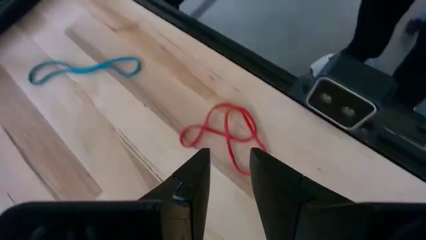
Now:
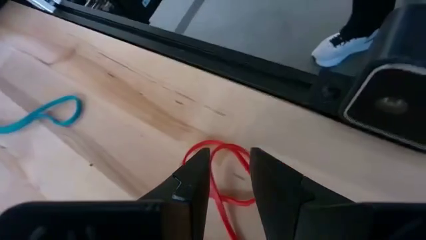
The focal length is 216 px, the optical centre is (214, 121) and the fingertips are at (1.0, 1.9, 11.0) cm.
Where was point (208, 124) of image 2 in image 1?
[227, 94]
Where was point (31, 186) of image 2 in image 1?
[98, 111]
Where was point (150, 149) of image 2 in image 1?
[187, 103]
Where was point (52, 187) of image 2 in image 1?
[115, 115]
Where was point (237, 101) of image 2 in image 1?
[247, 83]
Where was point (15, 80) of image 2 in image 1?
[86, 36]
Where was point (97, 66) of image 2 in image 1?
[153, 40]
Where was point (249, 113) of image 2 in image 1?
[254, 92]
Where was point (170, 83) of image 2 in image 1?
[206, 64]
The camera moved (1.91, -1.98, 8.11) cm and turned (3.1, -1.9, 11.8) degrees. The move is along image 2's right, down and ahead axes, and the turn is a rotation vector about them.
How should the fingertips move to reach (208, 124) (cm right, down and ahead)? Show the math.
Match in image 1: (227, 94)
Lens distortion: small
With the camera's turn undone = (227, 94) rotated by (-3.1, 1.9, -11.8) degrees = (229, 103)
Parallax in x = 229 - 208 = 21 px
Pixels from centre = 229 - 214 = 15 px
Depth = (focal length * move right - pixels from centre * move ahead) / parallax = (216 * 1.91 - 15 * 8.11) / 21 = (412.56 - 121.65) / 21 = 290.91 / 21 = 13.9 cm
Right of the camera = (x - centre x) * depth / focal length = (208 - 214) * 13.9 / 216 = -0.4 cm
Down from the camera = (y - centre y) * depth / focal length = (124 - 121) * 13.9 / 216 = 0.2 cm
From the fingertips = (right, down, depth) - fingertips = (-0.4, 0.2, 13.9) - (1.0, 1.9, 11.0) = (-1.4, -1.7, 2.9) cm
Is that point where the fingertips would close? no
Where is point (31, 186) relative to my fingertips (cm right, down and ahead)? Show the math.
Match in image 1: (98, 111)
Lens distortion: small
With the camera's turn undone = (98, 111) rotated by (-3.1, 1.9, -11.8) degrees = (108, 146)
Parallax in x = 108 - 31 = 77 px
Pixels from centre = 108 - 214 = -106 px
Depth = (focal length * move right - pixels from centre * move ahead) / parallax = (216 * 1.91 - (-106) * 8.11) / 77 = (412.56 - (-859.66)) / 77 = 1272.22 / 77 = 16.5 cm
Right of the camera: about -14.2 cm
Down from the camera: about 5.0 cm
From the fingertips = (right, down, depth) - fingertips = (-14.2, 5.0, 16.5) - (1.0, 1.9, 11.0) = (-15.2, 3.1, 5.5) cm
Is that point where the fingertips would close? no
